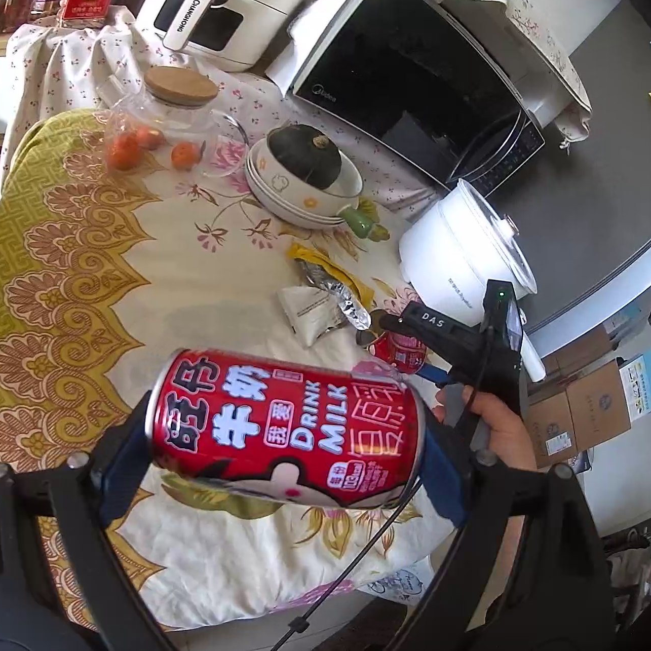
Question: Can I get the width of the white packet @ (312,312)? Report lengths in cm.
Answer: About 5.8 cm.

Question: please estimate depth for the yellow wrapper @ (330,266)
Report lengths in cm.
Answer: About 35.6 cm.

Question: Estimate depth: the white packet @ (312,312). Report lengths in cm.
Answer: About 32.6 cm.

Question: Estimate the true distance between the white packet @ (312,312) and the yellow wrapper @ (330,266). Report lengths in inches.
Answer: About 2.6 in.

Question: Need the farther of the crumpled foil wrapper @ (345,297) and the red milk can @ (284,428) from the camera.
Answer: The crumpled foil wrapper.

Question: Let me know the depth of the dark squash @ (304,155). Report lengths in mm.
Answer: About 340 mm.

